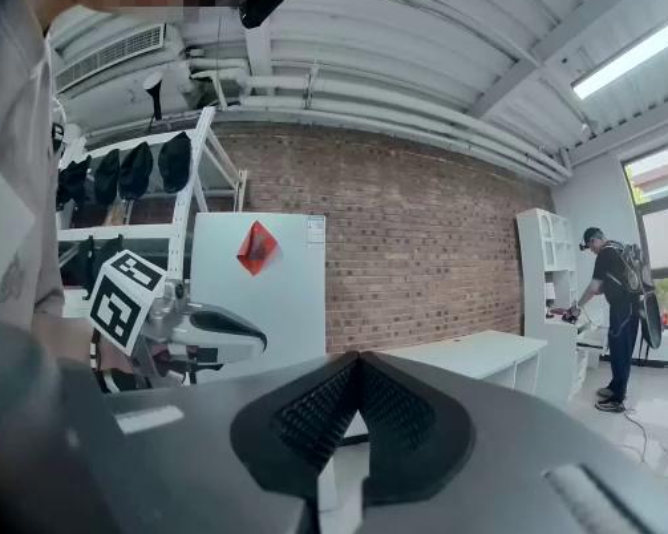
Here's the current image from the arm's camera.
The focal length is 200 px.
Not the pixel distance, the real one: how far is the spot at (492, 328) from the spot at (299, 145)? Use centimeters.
231.5 cm
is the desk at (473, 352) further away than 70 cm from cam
yes
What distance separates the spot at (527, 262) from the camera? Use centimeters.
144.0 cm
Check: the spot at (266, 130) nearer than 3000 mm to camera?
yes
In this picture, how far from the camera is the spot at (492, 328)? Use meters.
1.484 m
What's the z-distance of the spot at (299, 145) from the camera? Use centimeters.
140.2 cm
